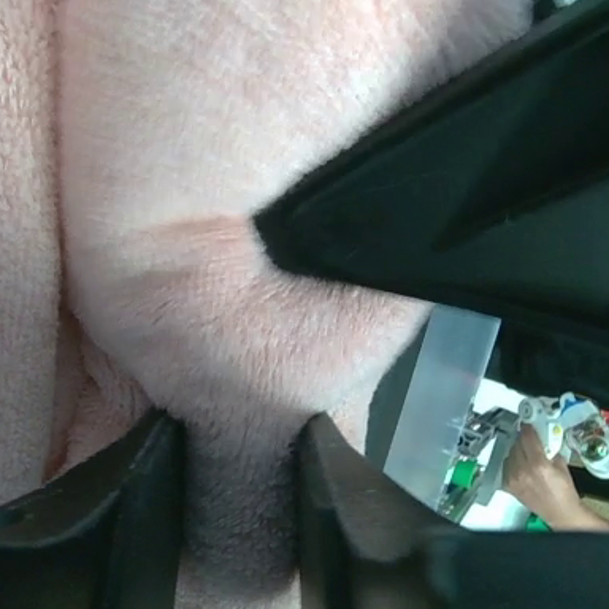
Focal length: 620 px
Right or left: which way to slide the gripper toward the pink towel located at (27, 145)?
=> left
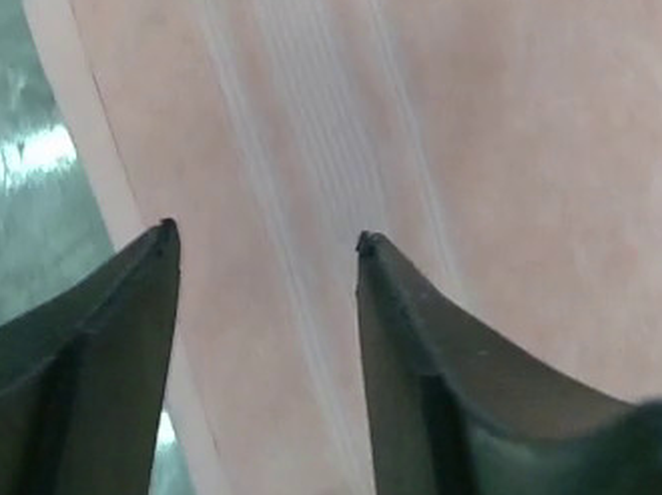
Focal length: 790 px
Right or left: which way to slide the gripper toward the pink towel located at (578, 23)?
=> right
